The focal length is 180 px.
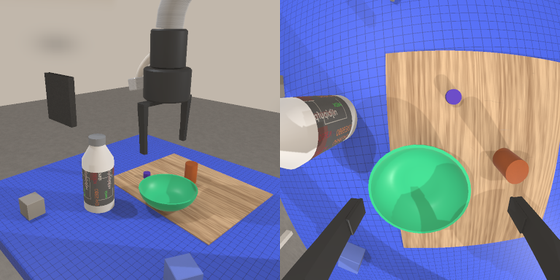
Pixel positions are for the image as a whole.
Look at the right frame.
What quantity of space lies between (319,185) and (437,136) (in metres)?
0.187

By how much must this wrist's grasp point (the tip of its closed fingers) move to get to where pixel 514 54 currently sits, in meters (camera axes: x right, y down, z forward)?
(0.101, -0.147, 0.067)

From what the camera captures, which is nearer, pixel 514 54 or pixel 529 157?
pixel 514 54

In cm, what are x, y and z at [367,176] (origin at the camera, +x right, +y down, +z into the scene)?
(-6.9, 4.8, 22.6)

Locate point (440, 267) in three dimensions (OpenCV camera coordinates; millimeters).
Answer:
(31, 224, 262)

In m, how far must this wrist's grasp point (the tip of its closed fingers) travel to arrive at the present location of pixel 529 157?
0.162

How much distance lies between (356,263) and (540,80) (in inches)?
14.45

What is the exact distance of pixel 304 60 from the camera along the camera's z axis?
7.63 inches

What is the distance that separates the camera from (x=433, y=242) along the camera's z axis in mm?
244

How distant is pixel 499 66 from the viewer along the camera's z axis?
0.181 m

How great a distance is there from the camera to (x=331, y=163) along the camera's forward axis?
0.225 meters

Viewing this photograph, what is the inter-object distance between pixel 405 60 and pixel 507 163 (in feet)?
0.509

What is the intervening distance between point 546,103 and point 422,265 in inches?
12.58

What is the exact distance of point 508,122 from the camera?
196 millimetres

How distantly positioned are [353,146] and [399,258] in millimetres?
203

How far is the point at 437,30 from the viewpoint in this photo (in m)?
0.178

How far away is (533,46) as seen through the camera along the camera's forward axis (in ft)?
0.565

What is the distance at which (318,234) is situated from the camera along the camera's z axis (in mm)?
263

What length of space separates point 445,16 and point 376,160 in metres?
0.192

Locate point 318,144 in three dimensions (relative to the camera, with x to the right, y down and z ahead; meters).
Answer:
(-0.083, 0.004, 0.131)

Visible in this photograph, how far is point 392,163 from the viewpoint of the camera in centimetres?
20.3
